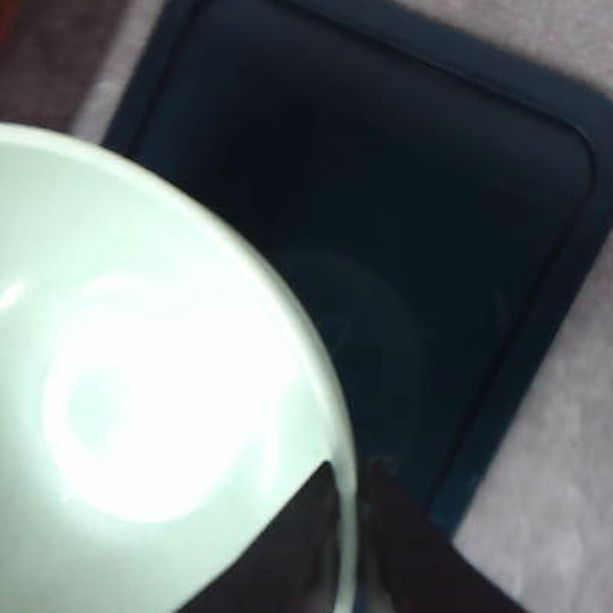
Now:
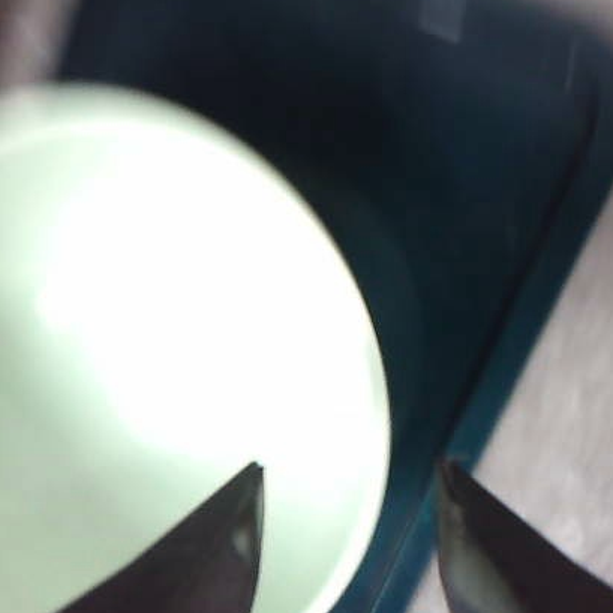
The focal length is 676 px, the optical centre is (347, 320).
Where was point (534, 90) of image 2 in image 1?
[541, 138]
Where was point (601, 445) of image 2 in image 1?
[601, 461]
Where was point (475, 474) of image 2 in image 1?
[484, 485]
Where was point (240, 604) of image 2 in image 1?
on the gripper
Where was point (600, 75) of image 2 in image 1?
[599, 126]
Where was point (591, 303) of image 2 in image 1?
[591, 328]
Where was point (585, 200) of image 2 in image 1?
[586, 234]
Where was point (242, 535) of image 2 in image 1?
on the gripper
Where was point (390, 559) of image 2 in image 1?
hidden
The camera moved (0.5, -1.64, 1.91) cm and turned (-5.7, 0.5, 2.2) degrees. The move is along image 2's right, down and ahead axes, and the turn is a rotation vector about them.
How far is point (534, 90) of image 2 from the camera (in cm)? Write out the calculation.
Same point in image 1: (541, 138)
Lens distortion: small
Without the rotation = (541, 138) rotated by (5.7, -0.5, -2.2) degrees = (532, 57)
Shift in y = 57 - 90 = -33 px
Pixels from centre = 57 - 320 = -263 px
Depth = (focal length * move down - pixels from centre * move ahead) / shift = (676 * (-1.64) - (-263) * 1.91) / (-33) = (-1108.64 - (-502.33)) / (-33) = -606.31 / (-33) = 18.4 cm
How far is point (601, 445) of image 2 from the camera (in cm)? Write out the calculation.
Same point in image 1: (601, 461)
Lens distortion: small
Without the rotation = (601, 461) rotated by (5.7, -0.5, -2.2) degrees = (594, 382)
Shift in y = 382 - 445 = -63 px
Pixels from centre = 382 - 320 = 62 px
Depth = (focal length * move down - pixels from centre * move ahead) / shift = (676 * (-1.64) - 62 * 1.91) / (-63) = (-1108.64 - 118.42) / (-63) = -1227.06 / (-63) = 19.5 cm
